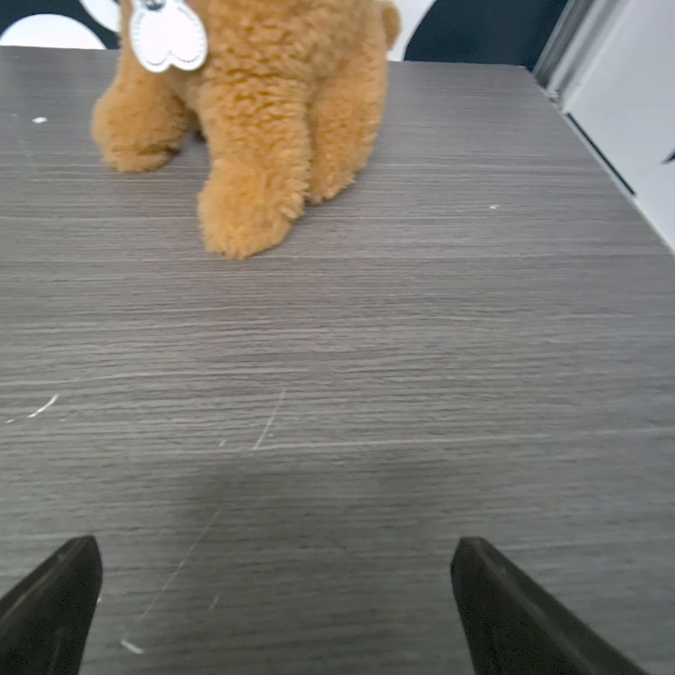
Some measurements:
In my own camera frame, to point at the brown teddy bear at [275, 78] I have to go up.
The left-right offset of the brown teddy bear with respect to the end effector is 0.8 cm to the left.
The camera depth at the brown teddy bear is 17.0 cm.
